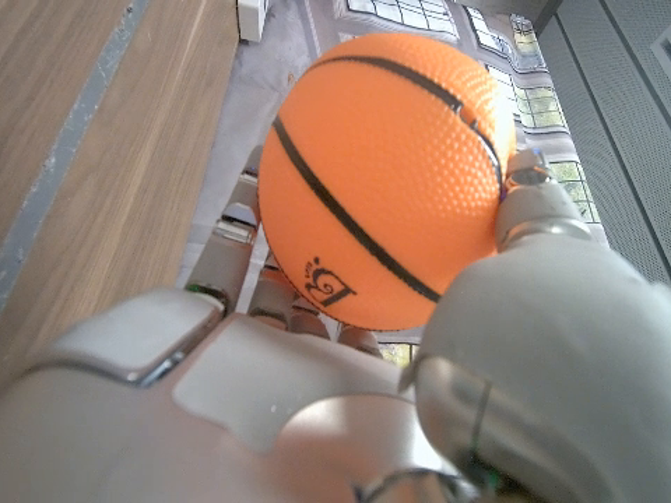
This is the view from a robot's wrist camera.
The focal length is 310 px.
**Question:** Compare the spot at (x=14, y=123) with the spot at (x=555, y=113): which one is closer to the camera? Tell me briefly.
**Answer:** That would be the spot at (x=14, y=123).

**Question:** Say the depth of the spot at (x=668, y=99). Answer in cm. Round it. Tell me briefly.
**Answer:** It's 113 cm away.

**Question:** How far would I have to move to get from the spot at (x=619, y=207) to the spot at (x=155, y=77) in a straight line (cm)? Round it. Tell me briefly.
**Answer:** Somewhere around 164 cm.

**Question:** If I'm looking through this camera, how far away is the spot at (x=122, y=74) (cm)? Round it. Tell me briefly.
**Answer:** Roughly 30 cm.

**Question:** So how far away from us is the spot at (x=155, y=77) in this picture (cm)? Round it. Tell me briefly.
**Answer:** I'd estimate 36 cm.

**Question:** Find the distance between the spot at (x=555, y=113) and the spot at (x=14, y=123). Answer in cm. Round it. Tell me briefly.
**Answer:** That's roughly 105 cm.

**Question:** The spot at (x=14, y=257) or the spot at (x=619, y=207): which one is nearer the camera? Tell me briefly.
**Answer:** The spot at (x=14, y=257), I think.

